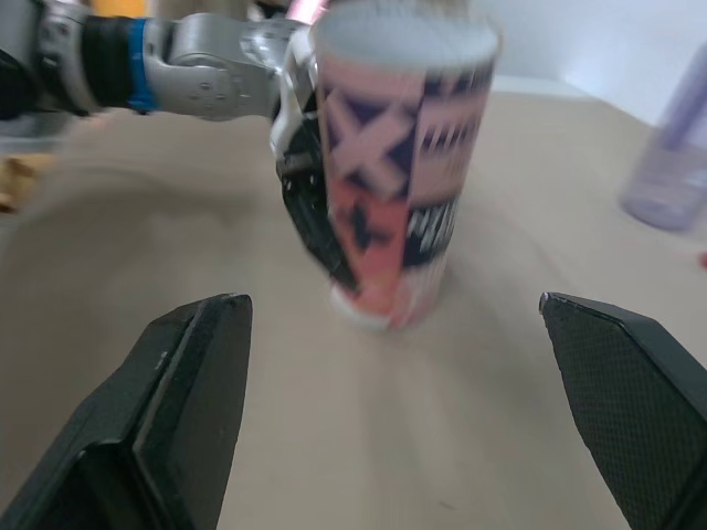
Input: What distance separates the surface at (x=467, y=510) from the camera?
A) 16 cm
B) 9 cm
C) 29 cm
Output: A) 16 cm
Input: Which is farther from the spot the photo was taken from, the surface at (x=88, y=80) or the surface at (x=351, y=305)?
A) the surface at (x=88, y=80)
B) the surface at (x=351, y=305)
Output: A) the surface at (x=88, y=80)
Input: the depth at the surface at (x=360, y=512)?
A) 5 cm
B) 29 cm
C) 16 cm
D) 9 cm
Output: C) 16 cm
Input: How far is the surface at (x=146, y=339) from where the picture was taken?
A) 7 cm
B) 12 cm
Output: A) 7 cm
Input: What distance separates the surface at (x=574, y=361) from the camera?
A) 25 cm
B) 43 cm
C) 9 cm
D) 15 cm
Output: C) 9 cm
